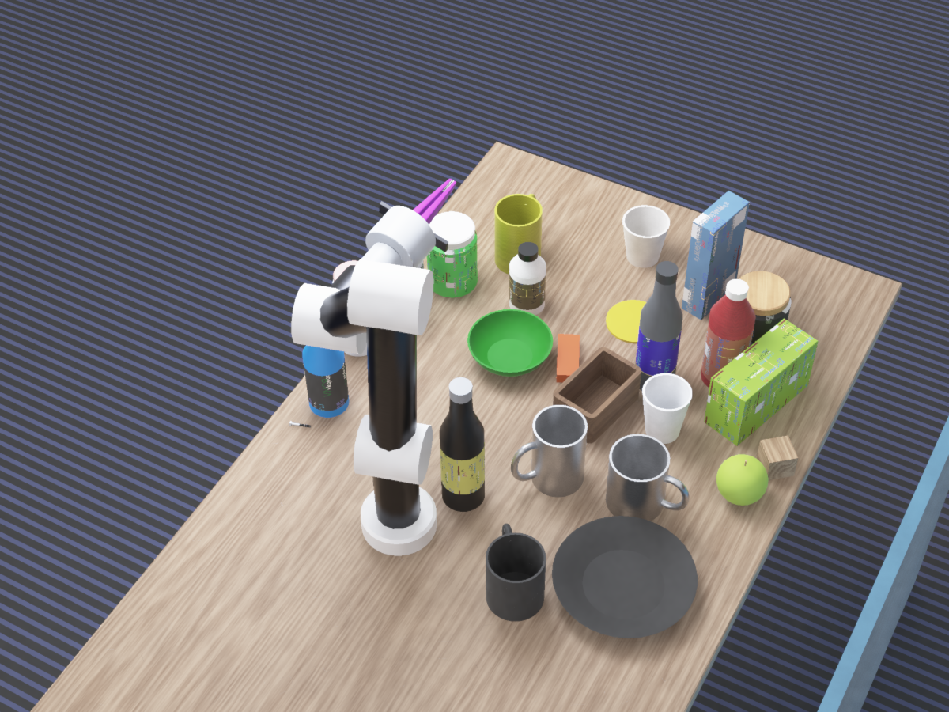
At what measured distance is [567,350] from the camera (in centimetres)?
229.9

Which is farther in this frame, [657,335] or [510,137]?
[510,137]

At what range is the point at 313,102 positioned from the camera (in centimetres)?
386.4

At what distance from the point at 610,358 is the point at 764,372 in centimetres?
22.7

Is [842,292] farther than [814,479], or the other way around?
[814,479]

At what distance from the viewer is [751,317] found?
217.2 cm

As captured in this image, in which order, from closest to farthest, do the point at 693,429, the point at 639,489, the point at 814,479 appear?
the point at 639,489 < the point at 693,429 < the point at 814,479

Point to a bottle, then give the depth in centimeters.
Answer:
(462, 451), 202.5 centimeters

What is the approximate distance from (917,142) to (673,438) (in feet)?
6.066

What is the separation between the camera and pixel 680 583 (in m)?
2.029

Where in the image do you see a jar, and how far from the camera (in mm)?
[458, 257], 2327 mm

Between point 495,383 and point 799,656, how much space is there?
915 mm

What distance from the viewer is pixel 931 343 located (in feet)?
10.840

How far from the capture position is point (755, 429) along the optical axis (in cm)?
221.3

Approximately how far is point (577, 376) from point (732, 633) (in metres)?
0.845

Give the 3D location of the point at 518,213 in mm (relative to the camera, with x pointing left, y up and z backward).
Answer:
(-69, 224, -2424)

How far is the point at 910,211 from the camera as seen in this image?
11.741 feet

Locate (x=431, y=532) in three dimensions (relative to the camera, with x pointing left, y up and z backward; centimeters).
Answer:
(5.8, -23.8, -208.0)

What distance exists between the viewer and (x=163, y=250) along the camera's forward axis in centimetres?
351.7
